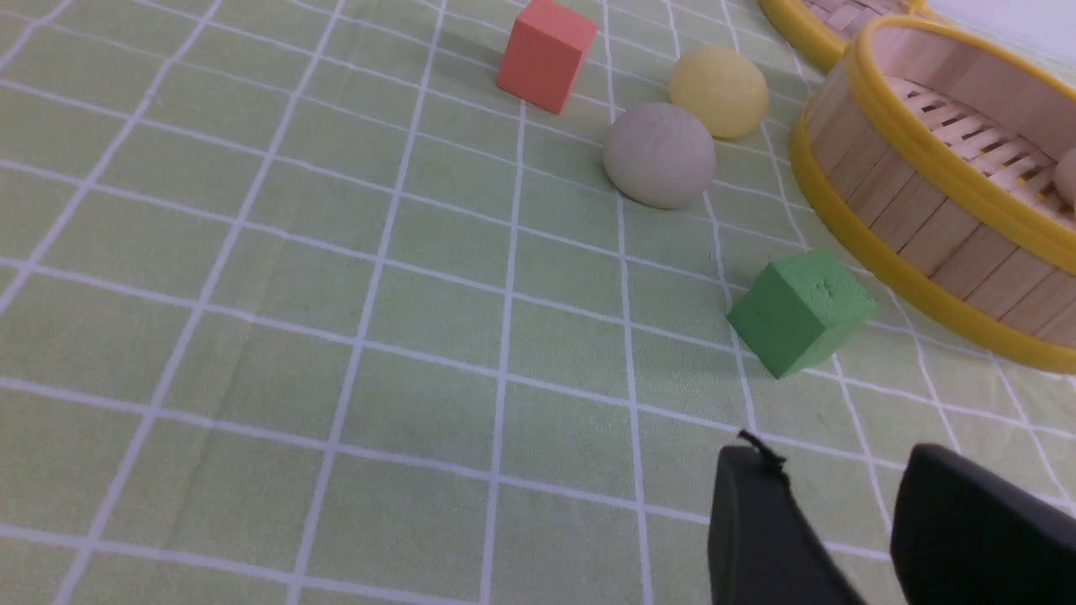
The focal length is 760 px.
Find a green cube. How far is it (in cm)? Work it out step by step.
Pixel: (809, 305)
Opposite edges: (753, 350), (846, 268)
Size in the image = √((846 - 753)² + (350 - 268)²) = 124 px
Real size ≈ 4.8 cm
Depth = focal length × real size / size in the image = 760 × 4.8 / 124 = 29.4 cm
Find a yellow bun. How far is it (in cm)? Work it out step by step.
Pixel: (719, 82)
Opposite edges: (682, 57), (760, 122)
Size in the image = √((760 - 682)² + (122 - 57)²) = 102 px
Real size ≈ 5.4 cm
Depth = focal length × real size / size in the image = 760 × 5.4 / 102 = 40.2 cm
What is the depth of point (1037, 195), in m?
0.438
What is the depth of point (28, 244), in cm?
22.7
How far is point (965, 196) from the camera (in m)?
0.332
